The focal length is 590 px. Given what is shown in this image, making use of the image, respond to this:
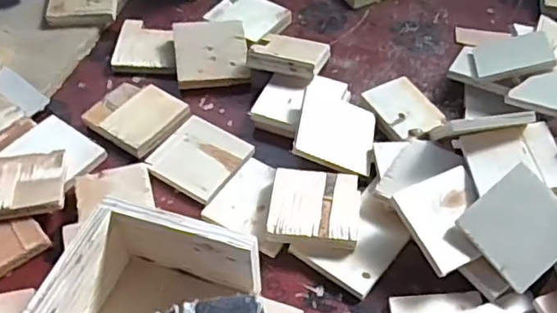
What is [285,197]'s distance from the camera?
0.59m

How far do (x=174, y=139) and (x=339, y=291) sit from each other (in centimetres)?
25.7

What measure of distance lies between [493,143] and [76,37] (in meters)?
0.54

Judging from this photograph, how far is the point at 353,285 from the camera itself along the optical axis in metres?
0.56

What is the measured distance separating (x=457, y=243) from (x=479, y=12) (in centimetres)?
41.2

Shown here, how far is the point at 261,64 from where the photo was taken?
71.4 centimetres

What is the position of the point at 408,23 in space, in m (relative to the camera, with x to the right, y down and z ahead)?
(0.181, -0.184, 0.815)

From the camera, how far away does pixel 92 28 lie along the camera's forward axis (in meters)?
0.81

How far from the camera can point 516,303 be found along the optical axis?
0.54 m

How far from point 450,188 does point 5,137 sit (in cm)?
47.9

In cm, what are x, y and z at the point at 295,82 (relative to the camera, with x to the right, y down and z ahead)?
(2.2, -8.7, 70.7)

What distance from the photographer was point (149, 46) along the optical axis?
77.4 centimetres

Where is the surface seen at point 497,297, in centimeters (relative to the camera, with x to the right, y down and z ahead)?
(20.5, 13.3, 53.3)

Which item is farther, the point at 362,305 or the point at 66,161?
the point at 66,161

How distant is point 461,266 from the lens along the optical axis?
0.53 metres

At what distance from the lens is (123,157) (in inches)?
26.22

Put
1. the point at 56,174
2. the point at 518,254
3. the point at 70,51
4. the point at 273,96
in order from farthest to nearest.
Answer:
the point at 70,51 → the point at 273,96 → the point at 56,174 → the point at 518,254

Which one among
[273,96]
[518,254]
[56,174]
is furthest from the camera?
[273,96]

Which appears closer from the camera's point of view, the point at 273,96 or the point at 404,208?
the point at 404,208

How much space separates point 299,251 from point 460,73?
0.31 m

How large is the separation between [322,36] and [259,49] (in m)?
0.13

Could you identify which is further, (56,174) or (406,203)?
(56,174)

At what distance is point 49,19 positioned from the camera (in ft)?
2.64
